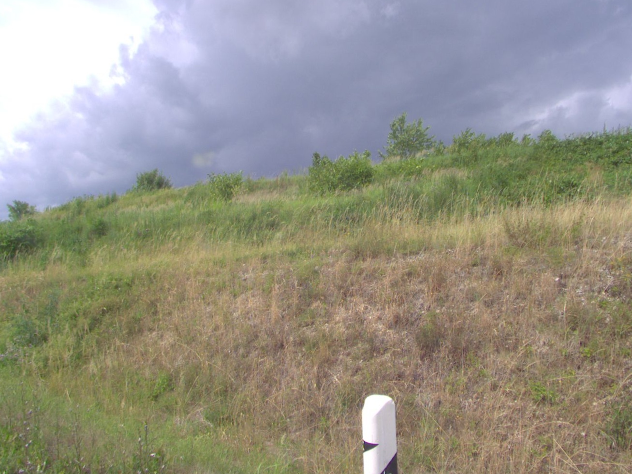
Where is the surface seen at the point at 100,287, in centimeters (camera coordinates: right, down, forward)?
(-460, 104, 1012)

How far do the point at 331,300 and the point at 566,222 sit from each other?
3999 mm

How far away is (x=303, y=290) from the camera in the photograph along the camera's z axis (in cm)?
755

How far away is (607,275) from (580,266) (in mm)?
346

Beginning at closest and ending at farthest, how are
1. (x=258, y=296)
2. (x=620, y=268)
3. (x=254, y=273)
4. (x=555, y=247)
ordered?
(x=620, y=268) → (x=555, y=247) → (x=258, y=296) → (x=254, y=273)

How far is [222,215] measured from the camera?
63.8ft

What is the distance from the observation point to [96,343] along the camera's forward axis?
8.30 m

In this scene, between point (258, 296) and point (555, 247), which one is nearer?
point (555, 247)

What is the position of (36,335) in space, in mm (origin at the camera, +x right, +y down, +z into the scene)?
(-5070, 1728, 8567)

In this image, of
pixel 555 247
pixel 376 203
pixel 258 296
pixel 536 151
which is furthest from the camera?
pixel 536 151

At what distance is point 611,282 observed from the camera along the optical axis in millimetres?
5506

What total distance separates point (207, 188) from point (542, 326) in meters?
28.0

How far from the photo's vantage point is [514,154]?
20.5 m

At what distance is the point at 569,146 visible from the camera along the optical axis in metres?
19.9

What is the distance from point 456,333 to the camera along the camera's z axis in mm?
5468

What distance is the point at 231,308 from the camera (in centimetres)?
791

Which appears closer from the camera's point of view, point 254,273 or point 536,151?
point 254,273

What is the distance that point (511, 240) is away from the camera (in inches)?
287

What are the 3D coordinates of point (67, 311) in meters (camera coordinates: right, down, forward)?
(-5.06, 1.47, 9.65)

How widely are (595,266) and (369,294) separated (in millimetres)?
2902

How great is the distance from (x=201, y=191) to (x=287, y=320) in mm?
24321

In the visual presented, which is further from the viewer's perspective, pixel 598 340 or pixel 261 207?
pixel 261 207

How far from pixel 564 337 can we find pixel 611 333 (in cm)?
44
